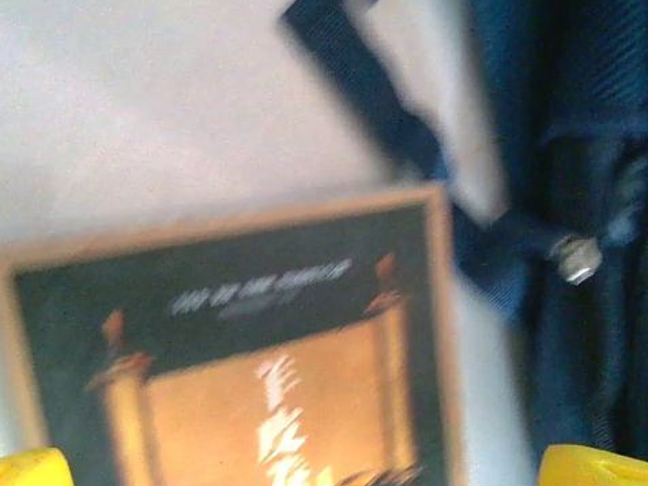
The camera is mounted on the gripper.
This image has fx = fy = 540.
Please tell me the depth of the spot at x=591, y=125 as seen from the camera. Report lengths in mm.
202 mm
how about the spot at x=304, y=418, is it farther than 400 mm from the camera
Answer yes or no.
no
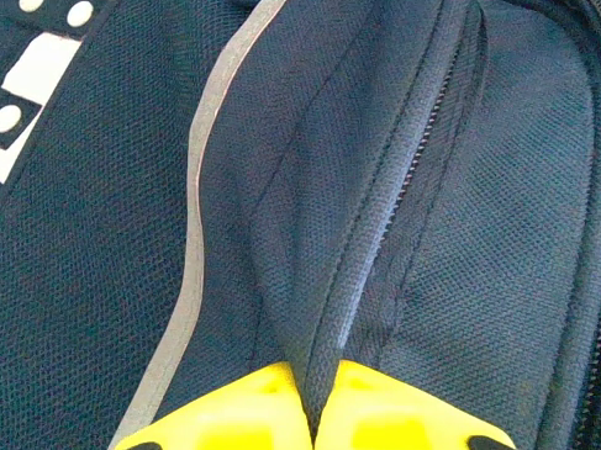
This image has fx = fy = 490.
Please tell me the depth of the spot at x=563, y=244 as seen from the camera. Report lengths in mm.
103 mm
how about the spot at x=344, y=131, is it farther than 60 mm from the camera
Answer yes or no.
yes
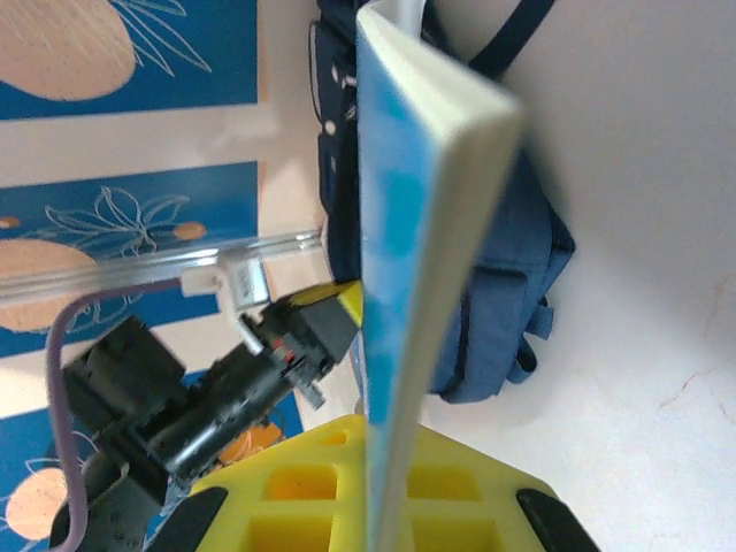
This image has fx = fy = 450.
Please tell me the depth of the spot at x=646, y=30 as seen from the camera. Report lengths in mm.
227 mm
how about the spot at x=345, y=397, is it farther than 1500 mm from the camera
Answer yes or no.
no
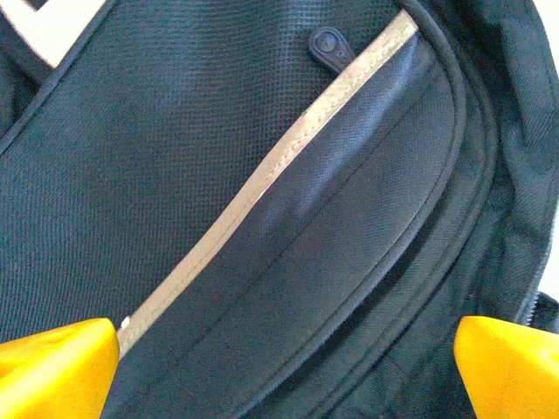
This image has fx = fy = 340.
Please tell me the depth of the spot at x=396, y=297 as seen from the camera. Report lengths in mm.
138 mm
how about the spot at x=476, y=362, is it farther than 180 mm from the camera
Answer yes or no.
no
